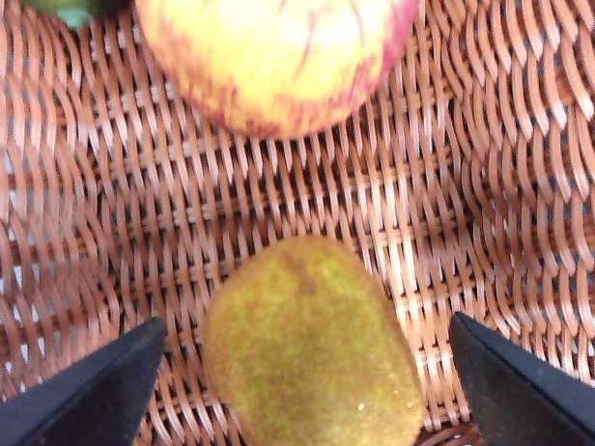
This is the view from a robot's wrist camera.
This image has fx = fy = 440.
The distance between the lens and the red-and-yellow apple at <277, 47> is 9.4 cm.
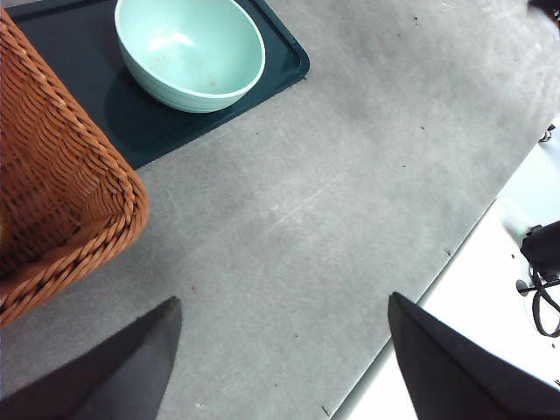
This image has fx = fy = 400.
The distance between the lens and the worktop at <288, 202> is 36.9 cm.
